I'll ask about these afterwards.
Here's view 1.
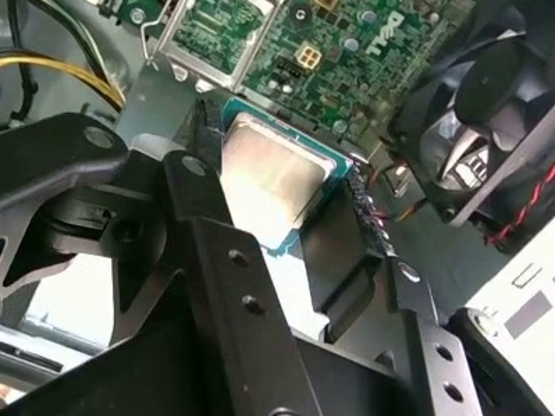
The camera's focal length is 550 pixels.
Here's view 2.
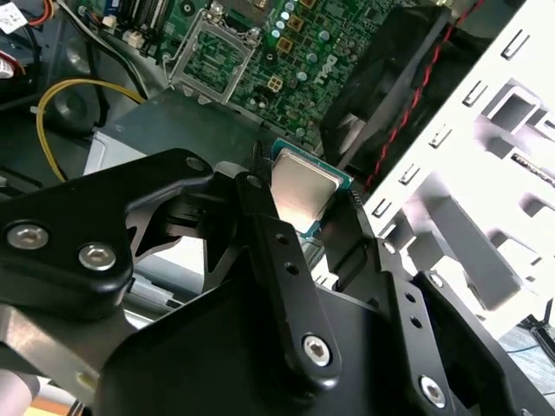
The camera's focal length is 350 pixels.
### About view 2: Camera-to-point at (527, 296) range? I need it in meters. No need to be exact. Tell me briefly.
Approximately 0.24m.

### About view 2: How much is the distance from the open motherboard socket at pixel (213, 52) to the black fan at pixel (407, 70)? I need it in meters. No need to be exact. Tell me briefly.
Around 0.19m.

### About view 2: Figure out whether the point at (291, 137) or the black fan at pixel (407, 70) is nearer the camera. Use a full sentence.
The black fan at pixel (407, 70) is closer to the camera.

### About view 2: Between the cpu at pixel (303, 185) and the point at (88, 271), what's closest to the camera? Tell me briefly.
That would be the point at (88, 271).

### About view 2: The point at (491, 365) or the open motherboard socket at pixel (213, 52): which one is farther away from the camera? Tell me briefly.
The open motherboard socket at pixel (213, 52) is further away.

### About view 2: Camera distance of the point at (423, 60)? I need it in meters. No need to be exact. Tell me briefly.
Somewhere near 0.16m.

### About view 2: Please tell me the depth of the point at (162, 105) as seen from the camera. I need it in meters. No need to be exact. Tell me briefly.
0.25m, roughly.

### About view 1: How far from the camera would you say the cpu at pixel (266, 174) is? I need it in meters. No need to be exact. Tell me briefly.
Looks like 0.15m.

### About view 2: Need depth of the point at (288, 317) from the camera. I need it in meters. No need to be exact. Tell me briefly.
I'd say 0.07m.

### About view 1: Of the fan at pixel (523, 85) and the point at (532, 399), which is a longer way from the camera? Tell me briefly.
The fan at pixel (523, 85) sits farther back.

